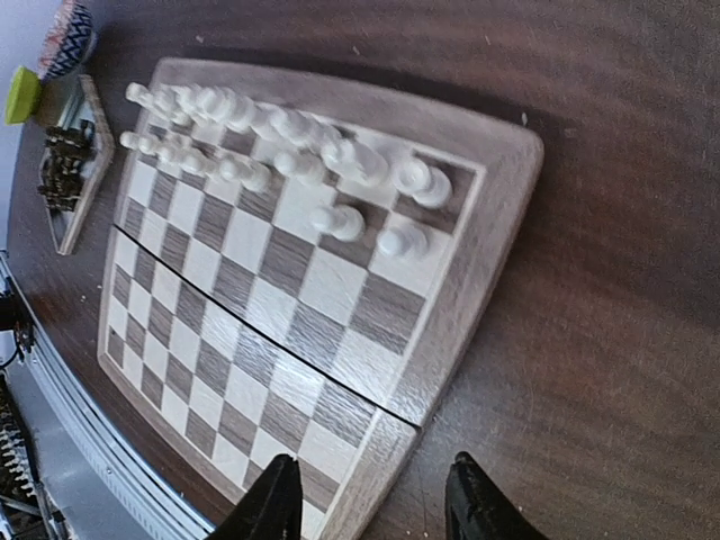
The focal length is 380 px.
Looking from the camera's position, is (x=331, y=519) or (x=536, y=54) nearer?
(x=536, y=54)

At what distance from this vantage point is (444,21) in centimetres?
18.0

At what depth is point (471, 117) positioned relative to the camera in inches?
6.09

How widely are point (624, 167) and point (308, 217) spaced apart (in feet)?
0.52

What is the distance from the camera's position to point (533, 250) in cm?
16.9

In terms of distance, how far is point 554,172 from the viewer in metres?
0.16

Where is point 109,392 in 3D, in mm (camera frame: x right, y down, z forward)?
(-284, 139, 343)

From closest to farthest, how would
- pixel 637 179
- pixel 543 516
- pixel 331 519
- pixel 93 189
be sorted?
pixel 637 179
pixel 543 516
pixel 331 519
pixel 93 189

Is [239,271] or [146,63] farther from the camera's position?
[146,63]

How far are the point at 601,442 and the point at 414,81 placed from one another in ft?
0.70

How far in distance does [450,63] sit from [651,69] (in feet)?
0.36

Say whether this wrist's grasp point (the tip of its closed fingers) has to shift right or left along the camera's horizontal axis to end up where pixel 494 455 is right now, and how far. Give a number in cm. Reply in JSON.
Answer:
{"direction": "right", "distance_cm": 6.7}

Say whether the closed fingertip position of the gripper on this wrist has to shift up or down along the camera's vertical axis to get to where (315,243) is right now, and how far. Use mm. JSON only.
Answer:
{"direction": "up", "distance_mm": 66}

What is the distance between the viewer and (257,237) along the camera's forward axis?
0.20m

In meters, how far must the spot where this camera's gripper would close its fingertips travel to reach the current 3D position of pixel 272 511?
0.03

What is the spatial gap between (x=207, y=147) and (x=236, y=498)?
24.2 cm

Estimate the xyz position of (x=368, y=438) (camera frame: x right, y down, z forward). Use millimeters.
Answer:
(1, 87, 181)

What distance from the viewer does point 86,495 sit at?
0.43 meters

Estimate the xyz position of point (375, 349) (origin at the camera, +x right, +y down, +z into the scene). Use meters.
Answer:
(0.004, 0.039, 0.178)

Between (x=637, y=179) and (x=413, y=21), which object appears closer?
(x=637, y=179)

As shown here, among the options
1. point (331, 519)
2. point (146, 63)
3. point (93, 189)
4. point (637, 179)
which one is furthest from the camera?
point (93, 189)

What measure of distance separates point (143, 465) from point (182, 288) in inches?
9.84

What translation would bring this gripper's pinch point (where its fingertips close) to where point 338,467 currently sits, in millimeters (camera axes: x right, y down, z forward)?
(-17, 55, 98)

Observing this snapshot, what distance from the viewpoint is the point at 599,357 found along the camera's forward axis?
15.7cm

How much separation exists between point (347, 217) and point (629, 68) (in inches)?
6.43

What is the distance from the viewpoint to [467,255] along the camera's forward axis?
0.520 ft

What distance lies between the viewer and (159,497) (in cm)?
31.9
